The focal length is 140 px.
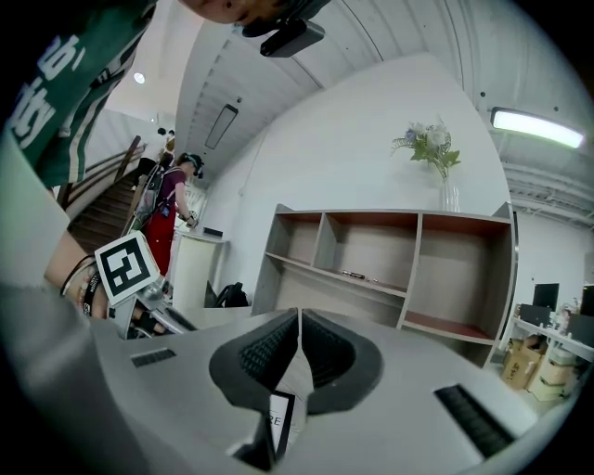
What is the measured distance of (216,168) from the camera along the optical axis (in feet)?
10.770

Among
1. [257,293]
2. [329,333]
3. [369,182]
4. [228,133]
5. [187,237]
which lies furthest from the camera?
[228,133]

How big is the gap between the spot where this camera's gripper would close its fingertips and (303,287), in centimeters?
56.6

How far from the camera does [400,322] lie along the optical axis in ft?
0.865

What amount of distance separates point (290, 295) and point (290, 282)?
6.6 centimetres

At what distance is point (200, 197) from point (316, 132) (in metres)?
4.471

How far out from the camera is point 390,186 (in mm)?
493

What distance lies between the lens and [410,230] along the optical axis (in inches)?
15.67

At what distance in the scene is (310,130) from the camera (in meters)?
0.988

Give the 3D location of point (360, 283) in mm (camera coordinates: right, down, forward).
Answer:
(170, 123, 357)

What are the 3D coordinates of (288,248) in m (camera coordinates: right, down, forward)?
(-0.058, 0.055, 0.794)

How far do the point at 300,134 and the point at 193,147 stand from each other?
3124mm

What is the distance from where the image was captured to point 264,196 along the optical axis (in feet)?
3.877

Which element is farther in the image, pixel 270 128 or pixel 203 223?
pixel 203 223

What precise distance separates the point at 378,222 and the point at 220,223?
6.880ft

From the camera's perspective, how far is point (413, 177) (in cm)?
43.0

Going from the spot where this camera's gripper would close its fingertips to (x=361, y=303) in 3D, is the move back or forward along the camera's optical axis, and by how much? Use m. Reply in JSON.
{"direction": "forward", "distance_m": 0.339}

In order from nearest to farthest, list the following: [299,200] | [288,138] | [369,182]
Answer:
[369,182]
[299,200]
[288,138]

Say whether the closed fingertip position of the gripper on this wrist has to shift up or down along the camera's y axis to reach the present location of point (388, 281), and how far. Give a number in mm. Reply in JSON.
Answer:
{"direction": "down", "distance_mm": 91}

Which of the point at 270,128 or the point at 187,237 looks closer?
the point at 187,237

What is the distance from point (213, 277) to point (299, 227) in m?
1.566

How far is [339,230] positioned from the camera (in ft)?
1.926

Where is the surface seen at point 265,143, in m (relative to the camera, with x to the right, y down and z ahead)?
(-0.421, -1.237, 1.591)

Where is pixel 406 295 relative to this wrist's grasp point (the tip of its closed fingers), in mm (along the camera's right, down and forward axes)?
(264, 83, 167)

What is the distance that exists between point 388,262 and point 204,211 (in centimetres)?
410.8

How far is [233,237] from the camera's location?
4.764ft

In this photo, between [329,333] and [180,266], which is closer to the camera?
[329,333]
